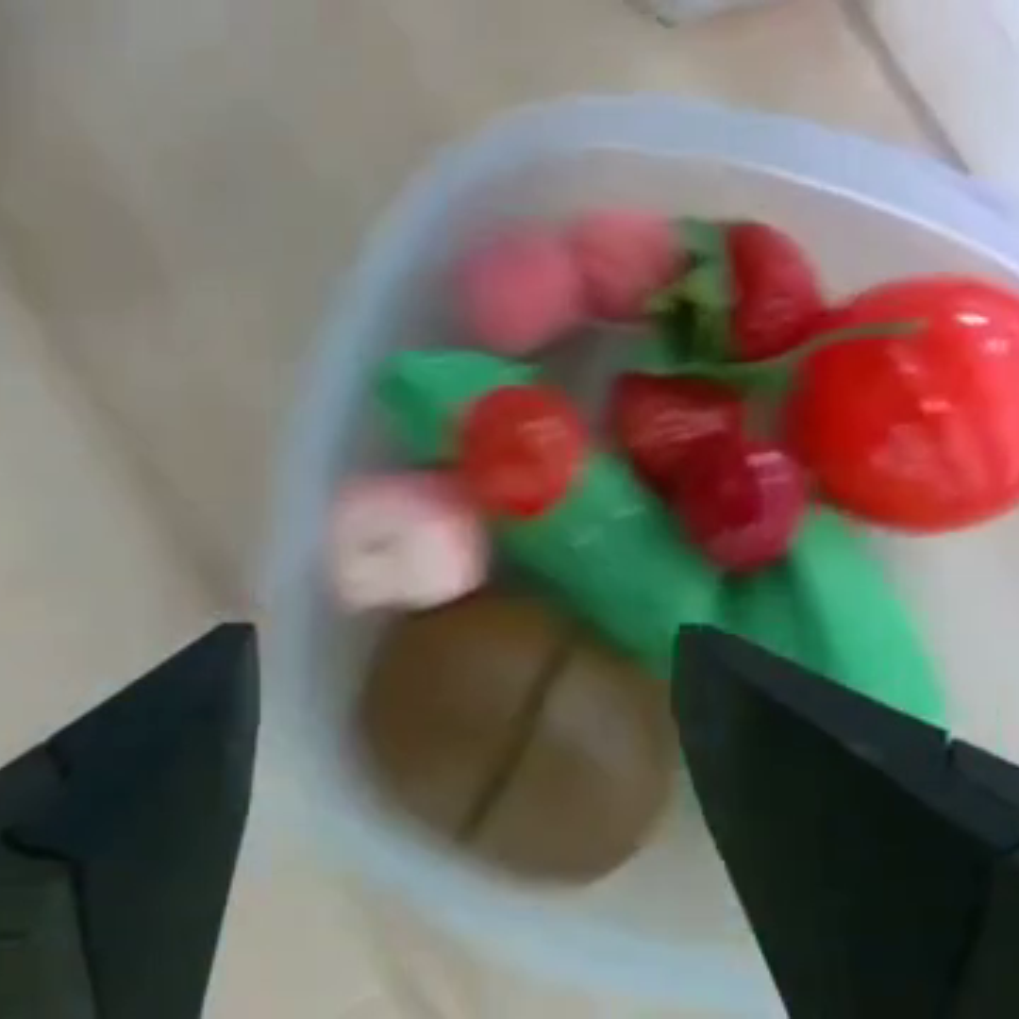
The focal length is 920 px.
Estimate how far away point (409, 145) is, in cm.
21.8
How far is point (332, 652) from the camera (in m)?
0.211
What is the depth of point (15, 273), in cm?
21.5
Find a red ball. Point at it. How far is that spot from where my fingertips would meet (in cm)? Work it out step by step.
Where the fingertips would meet: at (493, 668), depth ≈ 10.9 cm
Red ball: at (932, 397), depth ≈ 16.4 cm
Ahead = object depth - fingertip depth = 16.4 - 10.9 = 5.5 cm
Right of the fingertips ≈ 8.4 cm
Down from the fingertips ≈ -3.9 cm
Distance = √(ahead² + right² + down²) = √(5.5² + 8.4² + (-3.9)²) = 10.8 cm
